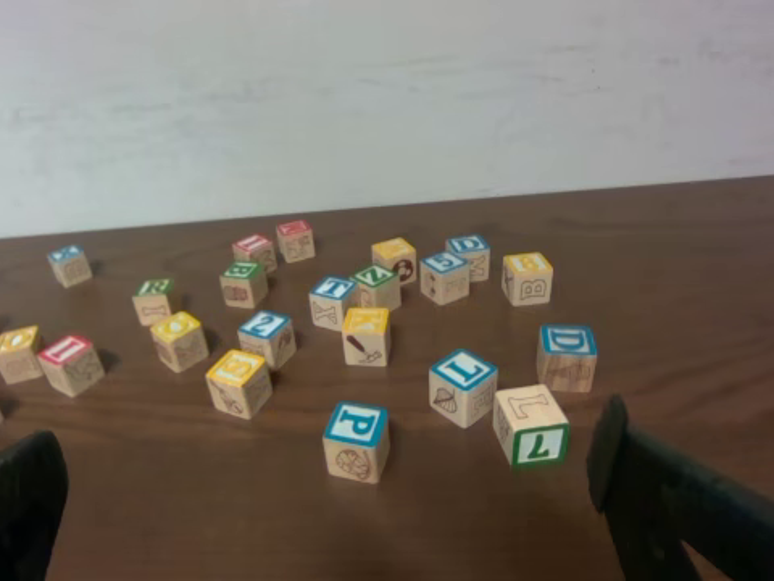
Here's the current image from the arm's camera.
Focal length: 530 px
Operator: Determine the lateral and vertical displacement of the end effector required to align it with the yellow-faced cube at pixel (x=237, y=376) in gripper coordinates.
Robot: 0.056 meters to the left, then 0.120 meters down
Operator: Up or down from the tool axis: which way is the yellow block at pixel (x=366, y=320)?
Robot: down
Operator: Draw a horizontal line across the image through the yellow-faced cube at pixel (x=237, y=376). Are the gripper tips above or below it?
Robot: below
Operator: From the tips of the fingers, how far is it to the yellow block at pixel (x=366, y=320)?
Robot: 0.276 meters
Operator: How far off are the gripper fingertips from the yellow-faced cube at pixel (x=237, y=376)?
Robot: 0.248 meters
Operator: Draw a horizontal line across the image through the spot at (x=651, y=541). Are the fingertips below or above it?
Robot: above
